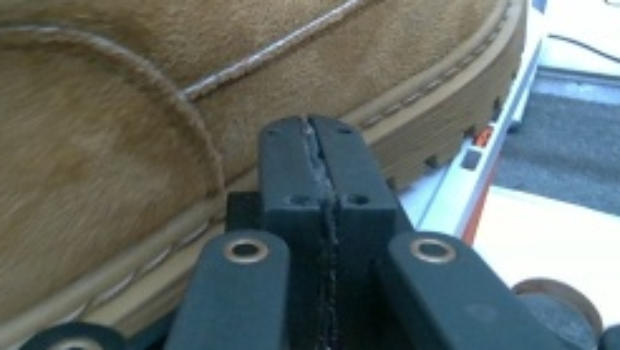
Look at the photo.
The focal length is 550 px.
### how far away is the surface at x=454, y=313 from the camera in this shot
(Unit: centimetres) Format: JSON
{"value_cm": 6.4}

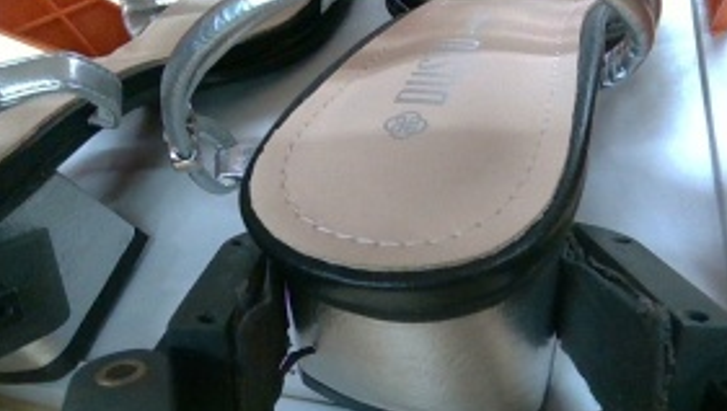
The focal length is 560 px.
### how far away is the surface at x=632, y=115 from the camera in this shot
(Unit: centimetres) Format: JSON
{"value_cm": 15.5}

